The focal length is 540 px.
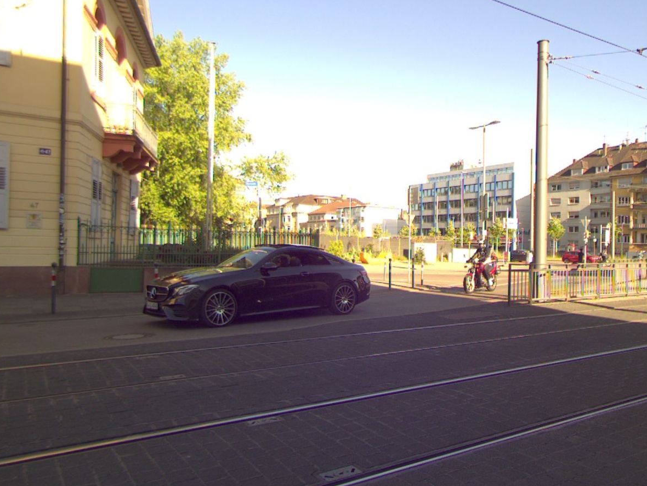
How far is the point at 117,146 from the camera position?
18266 mm

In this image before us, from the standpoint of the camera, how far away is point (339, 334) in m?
8.13

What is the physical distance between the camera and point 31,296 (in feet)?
44.0

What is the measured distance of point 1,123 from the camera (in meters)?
14.1

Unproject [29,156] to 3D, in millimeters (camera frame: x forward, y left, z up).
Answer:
(14326, 7227, 2065)

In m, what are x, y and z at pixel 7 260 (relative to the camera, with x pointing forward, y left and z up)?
(14.15, 7.64, -0.40)

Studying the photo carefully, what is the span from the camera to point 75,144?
1492 centimetres

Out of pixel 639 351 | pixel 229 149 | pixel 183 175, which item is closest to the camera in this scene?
pixel 639 351

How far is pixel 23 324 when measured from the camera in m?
9.96

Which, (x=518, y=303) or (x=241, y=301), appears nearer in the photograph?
(x=241, y=301)

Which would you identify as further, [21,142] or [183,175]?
[183,175]

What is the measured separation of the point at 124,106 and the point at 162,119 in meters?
39.8

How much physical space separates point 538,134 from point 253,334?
30.1 feet

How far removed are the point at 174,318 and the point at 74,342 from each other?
247 centimetres

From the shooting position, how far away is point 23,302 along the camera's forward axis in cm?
1244

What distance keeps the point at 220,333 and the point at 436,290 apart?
9144mm

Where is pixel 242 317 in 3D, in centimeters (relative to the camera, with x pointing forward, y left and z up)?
(1003, 145, -129)

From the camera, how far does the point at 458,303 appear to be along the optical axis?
38.2ft

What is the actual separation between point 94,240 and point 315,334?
11.0m

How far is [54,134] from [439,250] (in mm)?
46139

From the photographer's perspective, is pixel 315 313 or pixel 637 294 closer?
pixel 315 313

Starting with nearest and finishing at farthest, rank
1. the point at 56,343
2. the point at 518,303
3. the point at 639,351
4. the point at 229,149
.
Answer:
the point at 639,351 < the point at 56,343 < the point at 518,303 < the point at 229,149

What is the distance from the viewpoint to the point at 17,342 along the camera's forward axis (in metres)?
8.12
